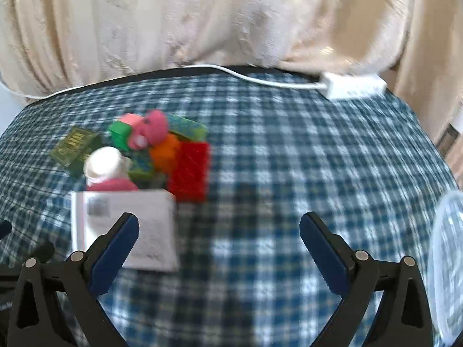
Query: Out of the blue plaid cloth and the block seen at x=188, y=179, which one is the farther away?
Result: blue plaid cloth
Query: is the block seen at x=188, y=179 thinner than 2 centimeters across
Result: No
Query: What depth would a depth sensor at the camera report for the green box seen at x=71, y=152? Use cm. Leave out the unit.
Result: 20.5
